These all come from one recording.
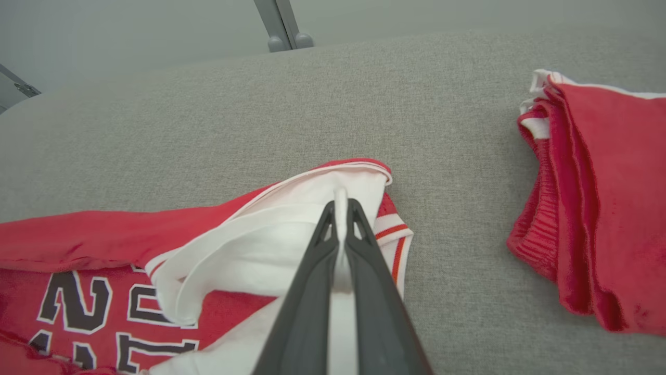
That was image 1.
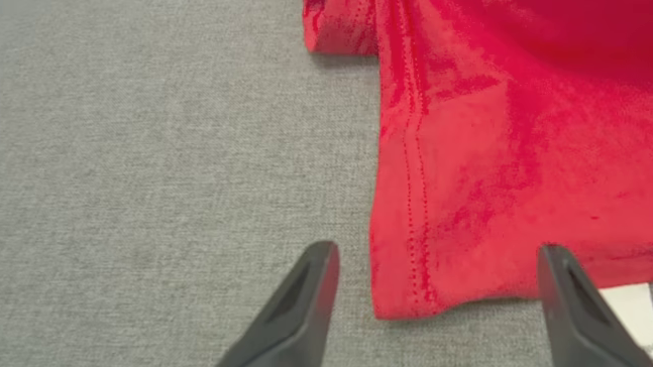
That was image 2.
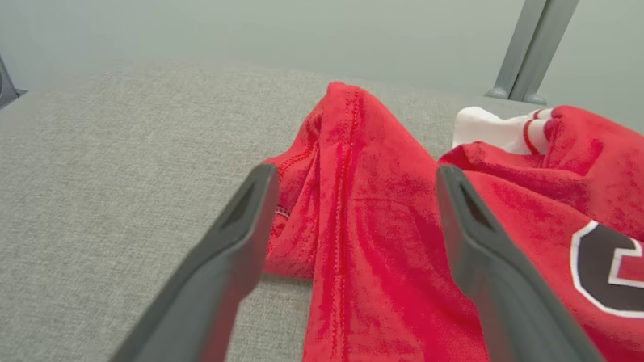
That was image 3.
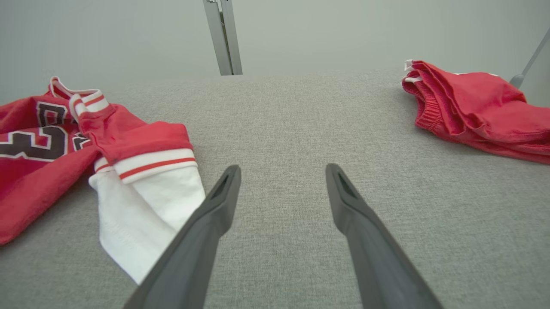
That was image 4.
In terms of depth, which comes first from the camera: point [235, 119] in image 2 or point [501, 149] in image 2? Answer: Point [501, 149] in image 2.
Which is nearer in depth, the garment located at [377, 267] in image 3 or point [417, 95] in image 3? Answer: The garment located at [377, 267] in image 3.
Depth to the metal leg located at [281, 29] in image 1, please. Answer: 59.2 centimeters.
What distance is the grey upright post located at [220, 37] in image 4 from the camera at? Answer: 65.7 centimeters.
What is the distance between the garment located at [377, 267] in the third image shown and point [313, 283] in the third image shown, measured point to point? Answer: 3.0 centimeters.
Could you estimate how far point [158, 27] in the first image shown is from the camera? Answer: 62.1 centimeters.
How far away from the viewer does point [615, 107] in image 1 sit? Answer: 14.6 centimeters.
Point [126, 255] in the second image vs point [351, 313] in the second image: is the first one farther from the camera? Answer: Yes.
